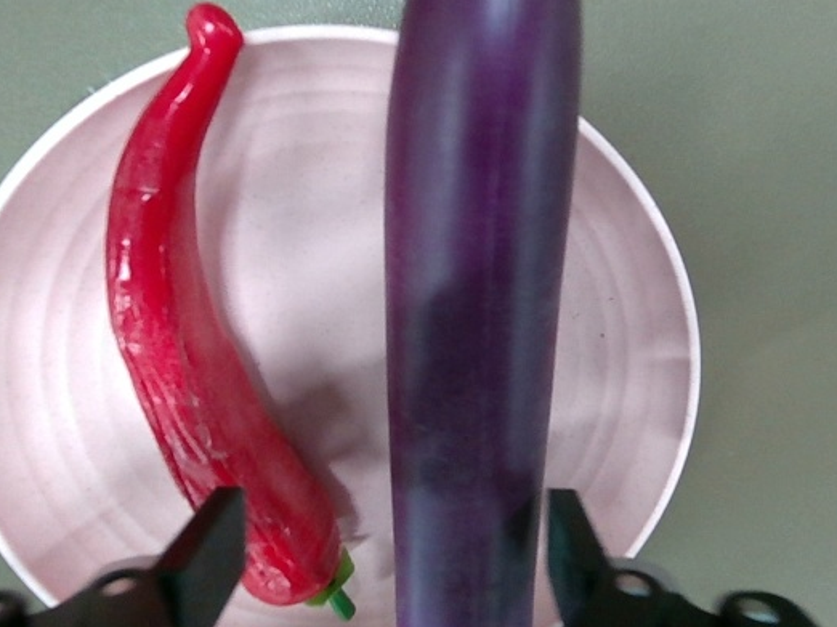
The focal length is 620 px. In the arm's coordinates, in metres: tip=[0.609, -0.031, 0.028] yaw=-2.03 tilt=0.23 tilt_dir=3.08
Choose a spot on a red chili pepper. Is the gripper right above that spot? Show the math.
Red chili pepper: at (215, 433)
Spot straight below the gripper: (397, 511)
Gap right in the picture ≈ -0.046 m
Gap up in the picture ≈ 0.023 m
Picture right, in the arm's axes = (cos(yaw), sin(yaw)) = (cos(-2.03), sin(-2.03)) = (-0.443, -0.896)
Picture up, in the arm's axes = (-sin(yaw), cos(yaw)) = (0.896, -0.443)
Move = gap right × picture right + gap up × picture up = -0.046 × (-0.443, -0.896) + 0.023 × (0.896, -0.443) = (0.041, 0.031) m
Target = tip + move = (0.609, -0.031) + (0.041, 0.031) = (0.650, 0.000) m
Length of the move = √(0.041² + 0.031²) = 0.051 m
Lined up (within 0.02 m)? 0.051 ≥ 0.02, so no
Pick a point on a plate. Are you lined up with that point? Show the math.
Plate: at (72, 494)
Spot straight below the gripper: (397, 511)
Gap right in the picture ≈ -0.091 m
Gap up in the picture ≈ 0.000 m
Picture right, in the arm's axes = (cos(yaw), sin(yaw)) = (cos(-2.03), sin(-2.03)) = (-0.443, -0.896)
Picture up, in the arm's axes = (-sin(yaw), cos(yaw)) = (0.896, -0.443)
Move = gap right × picture right + gap up × picture up = -0.091 × (-0.443, -0.896) + 0.000 × (0.896, -0.443) = (0.040, 0.082) m
Target = tip + move = (0.609, -0.031) + (0.040, 0.082) = (0.649, 0.051) m
Length of the move = √(0.040² + 0.082²) = 0.091 m
Lined up (within 0.02 m)? 0.091 ≥ 0.02, so no
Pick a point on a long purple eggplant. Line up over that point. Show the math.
Long purple eggplant: at (486, 80)
Spot straight below the gripper: (397, 511)
Gap right in the picture ≈ 0.019 m
Gap up in the picture ≈ 0.109 m
Picture right, in the arm's axes = (cos(yaw), sin(yaw)) = (cos(-2.03), sin(-2.03)) = (-0.443, -0.896)
Picture up, in the arm's axes = (-sin(yaw), cos(yaw)) = (0.896, -0.443)
Move = gap right × picture right + gap up × picture up = 0.019 × (-0.443, -0.896) + 0.109 × (0.896, -0.443) = (0.089, -0.065) m
Target = tip + move = (0.609, -0.031) + (0.089, -0.065) = (0.698, -0.096) m
Length of the move = √(0.089² + (-0.065)²) = 0.110 m
Already lined up (within 0.02 m)? 0.110 ≥ 0.02, so no
